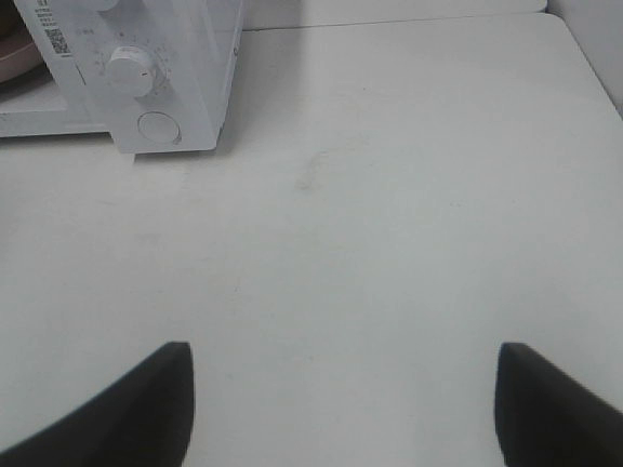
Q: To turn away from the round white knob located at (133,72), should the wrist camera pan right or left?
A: right
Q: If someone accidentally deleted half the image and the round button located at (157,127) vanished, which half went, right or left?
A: left
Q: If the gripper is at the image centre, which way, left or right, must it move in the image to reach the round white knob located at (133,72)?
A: left
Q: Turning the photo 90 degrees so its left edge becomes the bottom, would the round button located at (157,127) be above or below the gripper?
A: below
